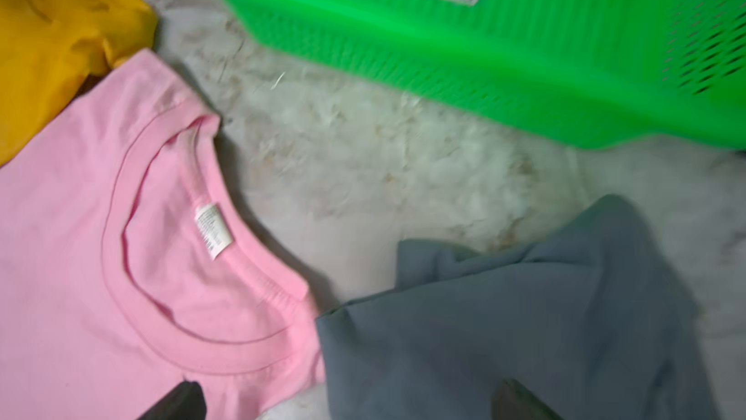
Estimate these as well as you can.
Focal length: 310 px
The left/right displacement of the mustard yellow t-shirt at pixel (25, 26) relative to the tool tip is 0.268 m left.
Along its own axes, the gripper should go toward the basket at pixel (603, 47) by 0.193 m right and 0.095 m up.
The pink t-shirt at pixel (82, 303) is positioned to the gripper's left.
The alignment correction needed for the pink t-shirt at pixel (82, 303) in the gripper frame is 0.197 m left and 0.061 m down.
